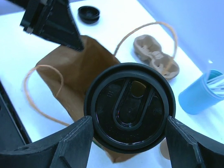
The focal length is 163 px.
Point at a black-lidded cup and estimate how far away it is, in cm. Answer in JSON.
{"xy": [130, 107], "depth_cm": 14.1}
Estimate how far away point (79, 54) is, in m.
0.314
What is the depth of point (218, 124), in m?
0.631
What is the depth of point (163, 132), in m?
0.120
